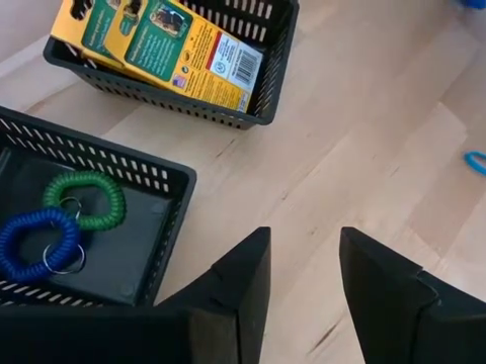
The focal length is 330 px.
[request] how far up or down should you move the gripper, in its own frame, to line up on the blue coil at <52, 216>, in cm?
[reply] 3.9cm down
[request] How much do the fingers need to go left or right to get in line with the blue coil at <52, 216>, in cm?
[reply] 16.0cm left
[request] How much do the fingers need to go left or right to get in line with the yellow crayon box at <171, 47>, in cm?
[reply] 8.8cm left
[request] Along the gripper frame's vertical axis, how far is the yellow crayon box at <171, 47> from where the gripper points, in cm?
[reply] 7.0cm up
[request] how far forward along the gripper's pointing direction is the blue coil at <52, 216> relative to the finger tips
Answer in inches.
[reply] about 4.0in
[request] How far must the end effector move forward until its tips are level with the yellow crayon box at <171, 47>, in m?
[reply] about 0.170m
